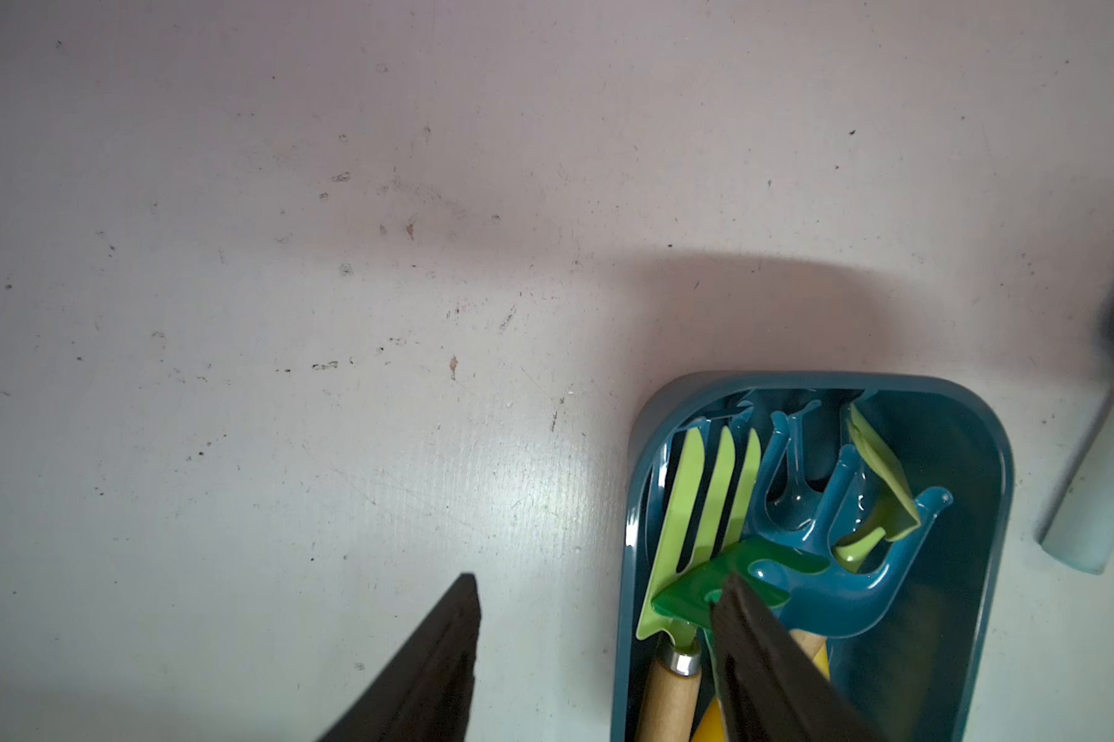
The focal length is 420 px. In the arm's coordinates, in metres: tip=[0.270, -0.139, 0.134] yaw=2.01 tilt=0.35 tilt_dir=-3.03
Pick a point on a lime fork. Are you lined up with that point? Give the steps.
Lime fork: at (668, 552)
Going straight down, the gripper lands at: (568, 434)
Error right in the picture ≈ 0.040 m
Error up in the picture ≈ -0.037 m
Picture right, in the arm's axes = (cos(yaw), sin(yaw)) = (cos(2.01), sin(2.01)) = (-0.425, 0.905)
Picture up, in the arm's axes = (-sin(yaw), cos(yaw)) = (-0.905, -0.425)
Move = error right × picture right + error up × picture up = 0.040 × (-0.425, 0.905) + (-0.037) × (-0.905, -0.425) = (0.016, 0.052) m
Target = tip + move = (0.270, -0.139) + (0.016, 0.052) = (0.286, -0.087) m
Length of the move = √(0.016² + 0.052²) = 0.054 m
Lined up (within 0.02 m)? 0.054 ≥ 0.02, so no
